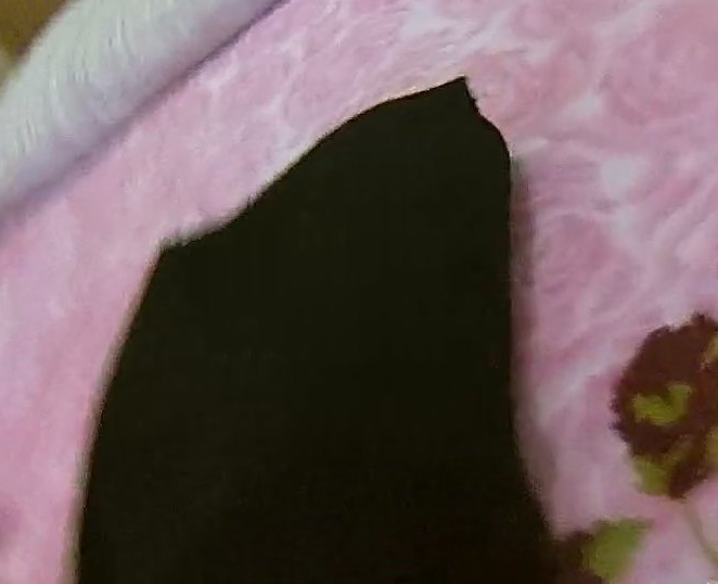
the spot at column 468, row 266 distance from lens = 313 mm.
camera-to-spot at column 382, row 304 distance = 326 mm.
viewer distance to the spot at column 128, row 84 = 1006 mm.
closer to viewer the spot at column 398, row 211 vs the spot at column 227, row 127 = The spot at column 398, row 211.
